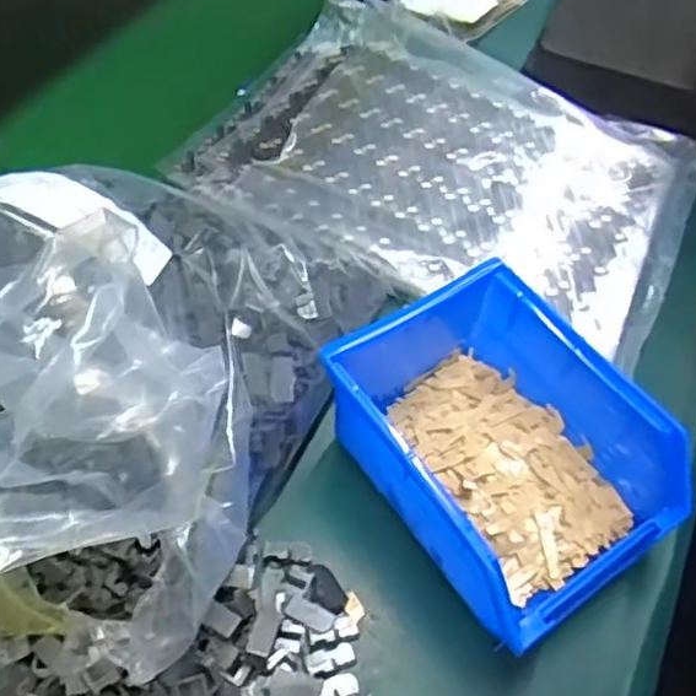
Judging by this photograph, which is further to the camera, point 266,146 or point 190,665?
point 266,146

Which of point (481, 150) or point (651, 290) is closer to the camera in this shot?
point (651, 290)

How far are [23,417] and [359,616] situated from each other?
0.174m

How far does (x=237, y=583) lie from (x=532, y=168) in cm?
32.0

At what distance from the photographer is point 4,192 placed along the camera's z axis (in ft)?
1.040

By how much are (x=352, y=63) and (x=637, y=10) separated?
0.219 meters

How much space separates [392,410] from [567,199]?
0.189m

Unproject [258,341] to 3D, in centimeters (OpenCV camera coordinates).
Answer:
(-4.1, -0.3, 34.8)

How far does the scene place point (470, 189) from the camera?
47.7 cm

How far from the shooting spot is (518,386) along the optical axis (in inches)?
15.03

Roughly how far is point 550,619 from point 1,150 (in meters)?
0.450

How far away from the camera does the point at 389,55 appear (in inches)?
21.57

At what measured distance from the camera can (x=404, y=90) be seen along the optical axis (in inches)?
20.98

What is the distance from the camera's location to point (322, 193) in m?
0.460

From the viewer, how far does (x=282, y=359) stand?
1.128ft

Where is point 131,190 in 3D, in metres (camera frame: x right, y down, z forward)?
(-0.114, -0.083, 0.395)

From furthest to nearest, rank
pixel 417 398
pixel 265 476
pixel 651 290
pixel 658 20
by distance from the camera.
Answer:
pixel 658 20
pixel 651 290
pixel 417 398
pixel 265 476

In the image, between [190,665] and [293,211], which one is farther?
[293,211]

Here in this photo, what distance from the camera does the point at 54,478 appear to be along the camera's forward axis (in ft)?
0.733

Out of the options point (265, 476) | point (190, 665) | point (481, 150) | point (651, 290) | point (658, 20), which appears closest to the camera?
point (190, 665)

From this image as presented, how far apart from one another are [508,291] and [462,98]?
8.68 inches

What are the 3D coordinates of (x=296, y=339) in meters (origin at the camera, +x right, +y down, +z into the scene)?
(-0.024, -0.004, 0.351)

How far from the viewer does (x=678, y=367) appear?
1.371ft
